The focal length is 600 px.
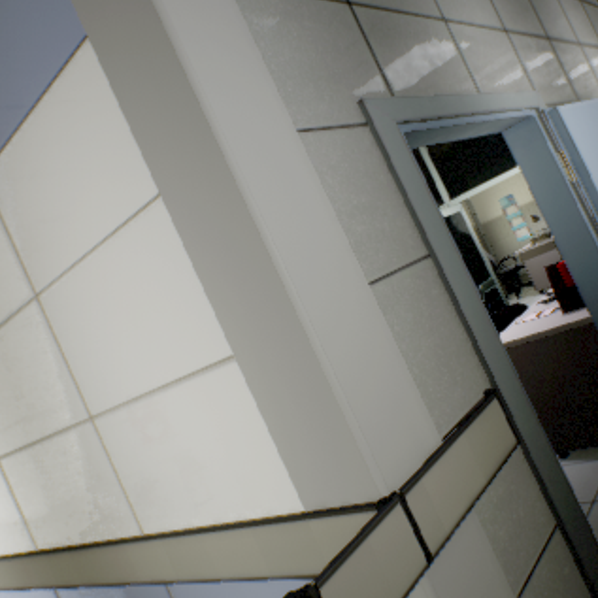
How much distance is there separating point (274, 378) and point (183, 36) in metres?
0.89

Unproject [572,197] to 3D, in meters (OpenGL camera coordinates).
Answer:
(1.51, 0.57, -3.20)

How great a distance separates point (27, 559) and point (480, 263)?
5898mm

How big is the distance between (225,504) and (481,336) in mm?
987

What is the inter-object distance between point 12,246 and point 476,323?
173 centimetres

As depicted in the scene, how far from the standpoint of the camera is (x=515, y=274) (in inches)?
456

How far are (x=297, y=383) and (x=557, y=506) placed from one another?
3.48 feet

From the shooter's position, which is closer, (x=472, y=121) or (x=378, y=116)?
(x=378, y=116)

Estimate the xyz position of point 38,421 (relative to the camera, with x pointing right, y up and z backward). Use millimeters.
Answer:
(-1075, -501, -2621)

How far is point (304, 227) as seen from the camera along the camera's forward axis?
157 centimetres

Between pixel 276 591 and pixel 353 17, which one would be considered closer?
pixel 276 591

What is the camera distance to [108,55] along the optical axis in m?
1.64

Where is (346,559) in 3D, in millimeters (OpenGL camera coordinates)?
(103, -535, -1279)

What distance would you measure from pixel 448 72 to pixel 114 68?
1557 millimetres

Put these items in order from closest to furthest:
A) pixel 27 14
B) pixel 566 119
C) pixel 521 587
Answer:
1. pixel 521 587
2. pixel 27 14
3. pixel 566 119

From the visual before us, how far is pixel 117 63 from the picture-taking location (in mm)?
1627

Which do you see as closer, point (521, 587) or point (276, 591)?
point (521, 587)

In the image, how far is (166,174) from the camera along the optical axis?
5.34 ft

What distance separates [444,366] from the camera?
1.84m

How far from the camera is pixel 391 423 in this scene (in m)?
1.55

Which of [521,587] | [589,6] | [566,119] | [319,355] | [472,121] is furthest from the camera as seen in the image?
[589,6]

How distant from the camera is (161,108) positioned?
1.57m

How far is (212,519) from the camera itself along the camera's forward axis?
6.59 feet
